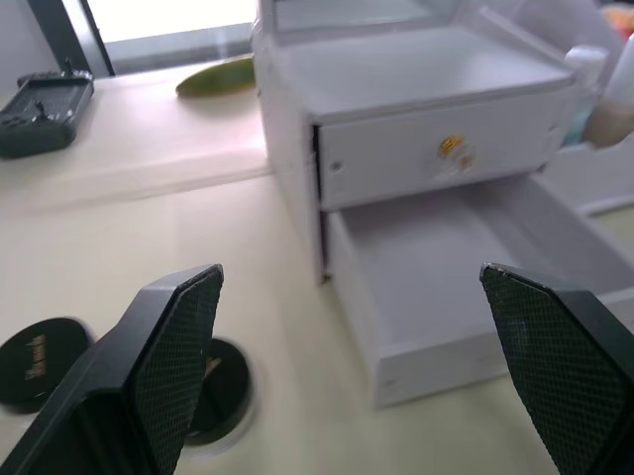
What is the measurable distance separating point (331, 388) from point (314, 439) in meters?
0.027

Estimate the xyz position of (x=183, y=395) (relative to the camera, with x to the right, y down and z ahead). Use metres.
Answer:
(-0.025, 0.030, 0.073)

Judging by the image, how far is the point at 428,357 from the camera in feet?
0.548

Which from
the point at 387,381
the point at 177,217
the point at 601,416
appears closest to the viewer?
the point at 601,416

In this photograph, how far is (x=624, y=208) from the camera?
11.81 inches

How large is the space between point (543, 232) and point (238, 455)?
21.6 cm

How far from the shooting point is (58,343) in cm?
20.6

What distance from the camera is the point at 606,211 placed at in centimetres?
29.8

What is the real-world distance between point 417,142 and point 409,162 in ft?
0.038

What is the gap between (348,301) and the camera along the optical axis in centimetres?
22.5

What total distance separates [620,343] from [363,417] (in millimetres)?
148

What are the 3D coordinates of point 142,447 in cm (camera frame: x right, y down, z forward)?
(-2.7, 3.2, 6.0)

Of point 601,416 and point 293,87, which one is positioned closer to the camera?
point 601,416

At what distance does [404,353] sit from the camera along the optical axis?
0.528ft

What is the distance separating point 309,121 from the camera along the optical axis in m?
0.189

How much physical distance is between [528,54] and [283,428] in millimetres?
250

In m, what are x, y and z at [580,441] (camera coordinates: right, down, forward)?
(0.045, 0.035, 0.065)

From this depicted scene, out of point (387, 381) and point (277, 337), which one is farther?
point (277, 337)

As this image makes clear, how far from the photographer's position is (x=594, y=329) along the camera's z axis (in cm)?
6.5

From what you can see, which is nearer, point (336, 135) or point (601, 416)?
point (601, 416)

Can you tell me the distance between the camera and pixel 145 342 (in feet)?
0.203

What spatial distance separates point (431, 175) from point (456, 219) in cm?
7.0

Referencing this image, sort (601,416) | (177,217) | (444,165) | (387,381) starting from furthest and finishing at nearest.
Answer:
(177,217)
(444,165)
(387,381)
(601,416)
